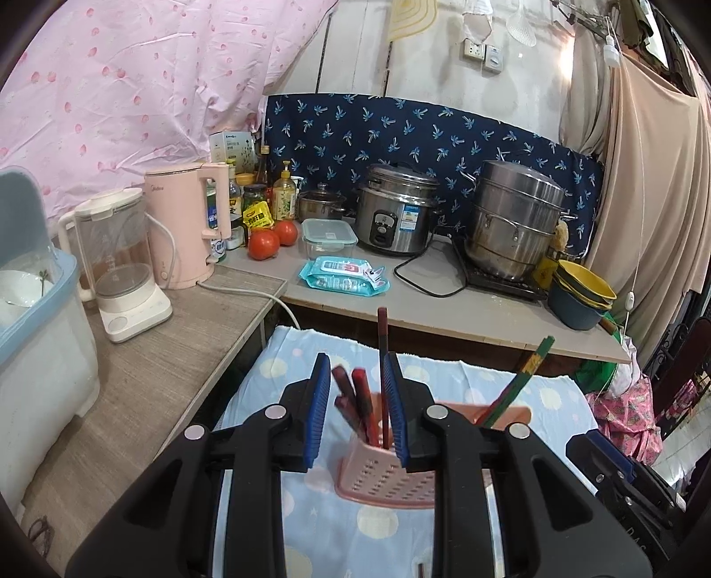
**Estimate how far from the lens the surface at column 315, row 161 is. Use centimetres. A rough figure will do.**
Approximately 102 cm.

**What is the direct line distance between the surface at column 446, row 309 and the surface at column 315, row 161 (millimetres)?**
Approximately 790 mm.

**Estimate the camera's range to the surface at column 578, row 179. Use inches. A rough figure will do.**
Approximately 30 in.

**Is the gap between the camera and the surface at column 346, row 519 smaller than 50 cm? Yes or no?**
Yes.

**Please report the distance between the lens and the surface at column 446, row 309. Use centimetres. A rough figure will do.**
Approximately 62 cm.

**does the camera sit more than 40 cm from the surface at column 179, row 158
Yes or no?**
Yes.

